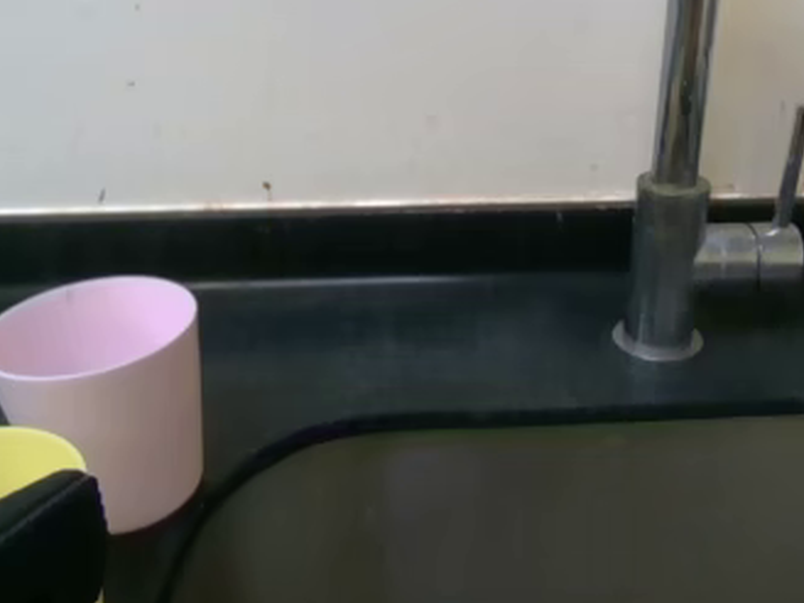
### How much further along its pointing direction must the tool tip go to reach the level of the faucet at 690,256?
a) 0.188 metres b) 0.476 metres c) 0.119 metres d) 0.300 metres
d) 0.300 metres

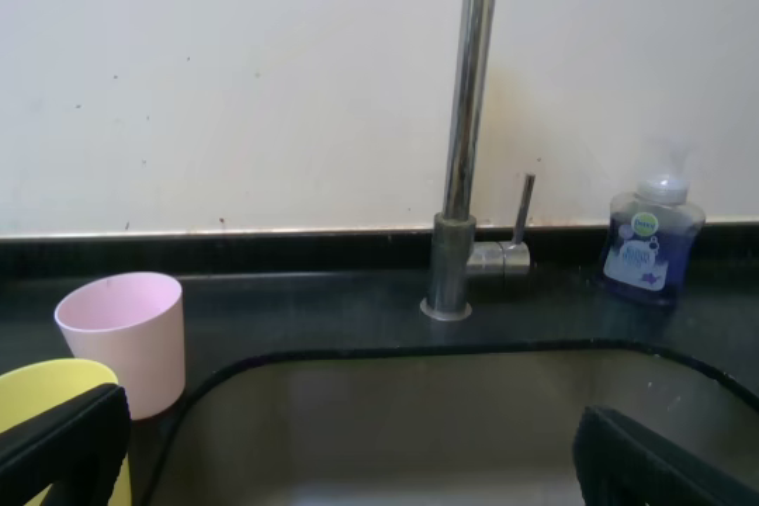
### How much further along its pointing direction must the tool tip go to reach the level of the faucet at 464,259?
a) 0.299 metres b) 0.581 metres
a) 0.299 metres

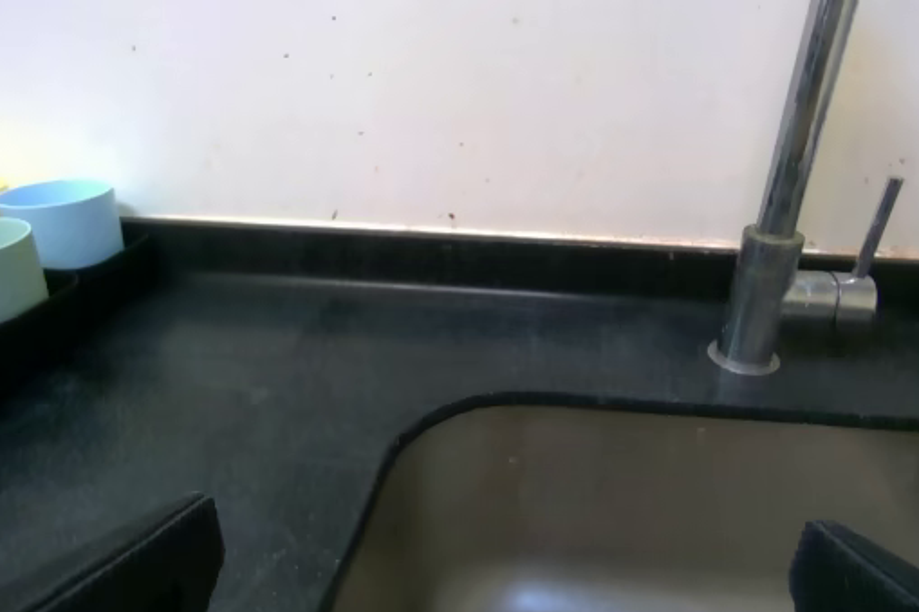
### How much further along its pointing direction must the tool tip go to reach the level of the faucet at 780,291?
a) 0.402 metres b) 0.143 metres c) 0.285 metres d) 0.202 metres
c) 0.285 metres

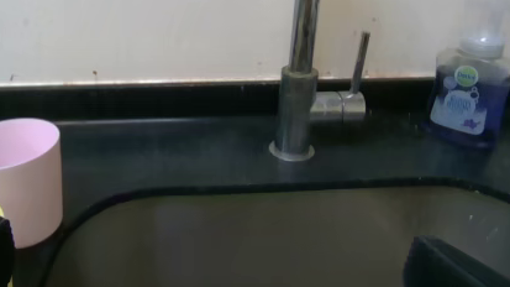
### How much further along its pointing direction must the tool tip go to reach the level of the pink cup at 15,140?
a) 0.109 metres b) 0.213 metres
b) 0.213 metres

